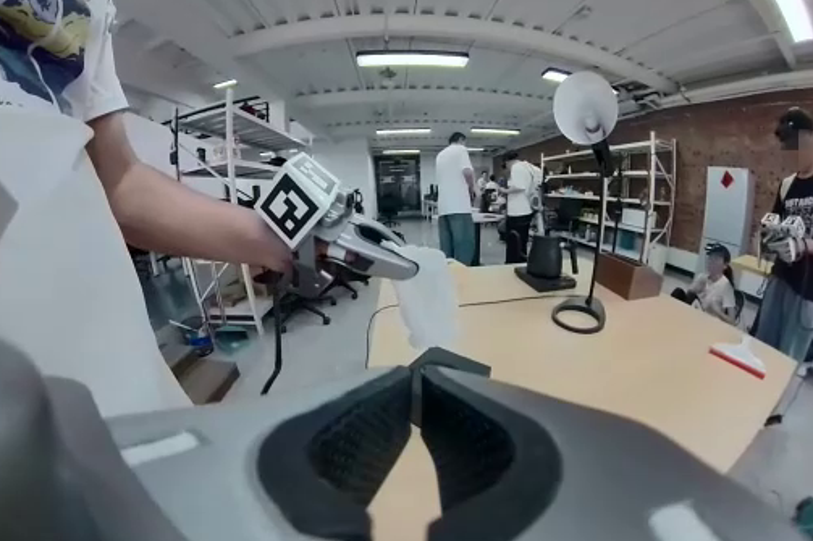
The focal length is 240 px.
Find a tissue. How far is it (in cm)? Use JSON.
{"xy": [427, 301], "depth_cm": 31.1}
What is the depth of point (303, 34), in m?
1.79
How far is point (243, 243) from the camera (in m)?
0.26
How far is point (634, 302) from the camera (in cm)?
62.3
